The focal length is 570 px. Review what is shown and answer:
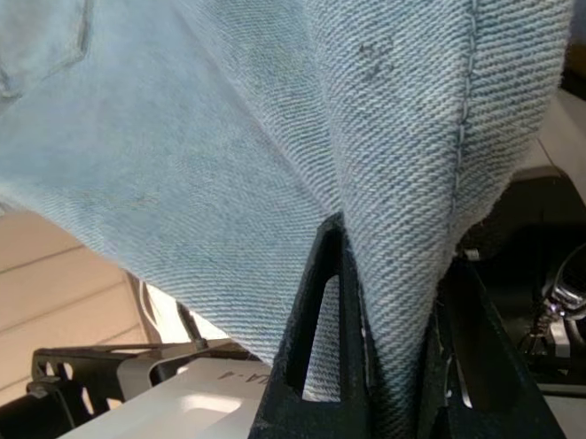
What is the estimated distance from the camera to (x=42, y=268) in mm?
1430

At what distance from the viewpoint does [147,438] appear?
1.195 ft

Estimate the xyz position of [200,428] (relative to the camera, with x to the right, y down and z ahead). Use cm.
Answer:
(-5.9, 13.6, 36.6)

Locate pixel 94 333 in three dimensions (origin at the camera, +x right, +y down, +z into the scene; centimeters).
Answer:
(-53.2, 30.8, 155.6)

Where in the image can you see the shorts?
(207, 88)

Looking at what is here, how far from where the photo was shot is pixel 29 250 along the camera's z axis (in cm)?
140.4

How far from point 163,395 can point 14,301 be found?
1116 mm

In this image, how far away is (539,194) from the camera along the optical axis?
536mm

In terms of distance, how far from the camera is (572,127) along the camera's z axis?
49.7 cm

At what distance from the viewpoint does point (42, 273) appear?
56.33 inches

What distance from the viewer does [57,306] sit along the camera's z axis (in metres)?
1.462

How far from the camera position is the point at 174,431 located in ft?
1.216
